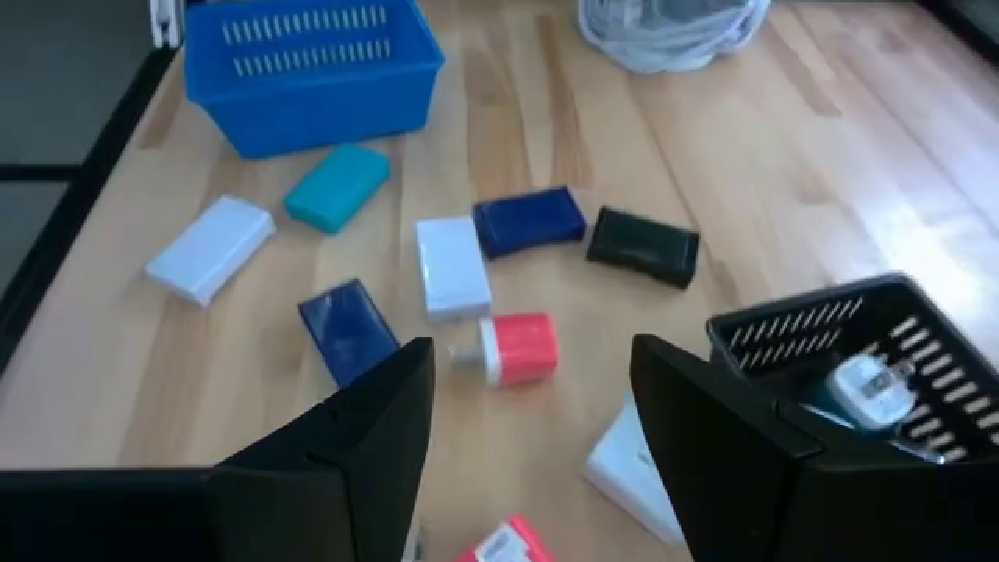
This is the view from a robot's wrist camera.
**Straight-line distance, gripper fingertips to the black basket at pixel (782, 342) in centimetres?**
From the fingertips, the distance to the black basket comes to 19.1 cm.

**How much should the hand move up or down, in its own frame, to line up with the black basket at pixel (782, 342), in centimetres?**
The gripper's vertical error to the black basket at pixel (782, 342), expressed in its own frame, is 6.0 cm down.

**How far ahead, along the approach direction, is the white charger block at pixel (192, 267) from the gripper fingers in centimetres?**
The remaining forward travel before the fingers are even with the white charger block at pixel (192, 267) is 15.5 cm.

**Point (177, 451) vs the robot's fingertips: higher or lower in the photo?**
Point (177, 451) is lower in the photo.

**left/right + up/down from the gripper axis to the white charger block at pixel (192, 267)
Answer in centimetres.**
The sideways and vertical offset from the gripper's axis to the white charger block at pixel (192, 267) is 17.2 cm to the left and 3.1 cm down.

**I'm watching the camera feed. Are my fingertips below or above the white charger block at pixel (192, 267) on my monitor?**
The fingertips appear below the white charger block at pixel (192, 267) in the shot.

